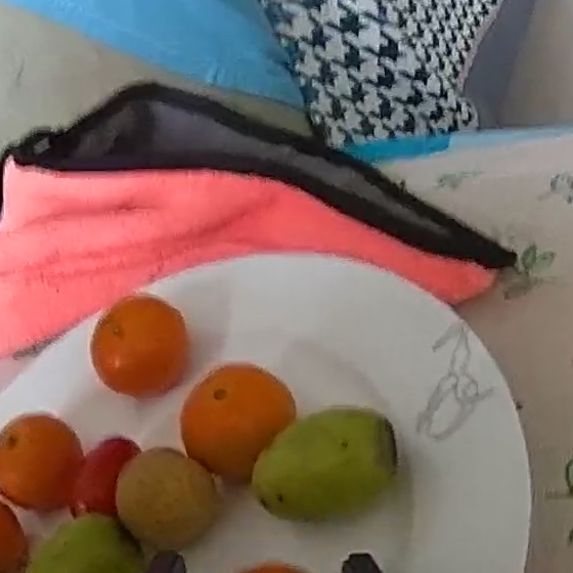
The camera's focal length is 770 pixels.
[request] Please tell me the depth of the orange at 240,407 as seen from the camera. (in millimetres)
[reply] 208 millimetres
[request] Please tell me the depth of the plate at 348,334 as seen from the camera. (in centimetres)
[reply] 23.0 centimetres
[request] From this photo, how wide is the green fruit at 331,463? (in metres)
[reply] 0.026 metres
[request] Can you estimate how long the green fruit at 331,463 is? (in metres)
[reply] 0.038 metres
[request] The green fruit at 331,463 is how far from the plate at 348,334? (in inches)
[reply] 2.3 inches
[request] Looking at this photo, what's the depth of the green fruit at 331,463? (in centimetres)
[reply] 18.5 centimetres
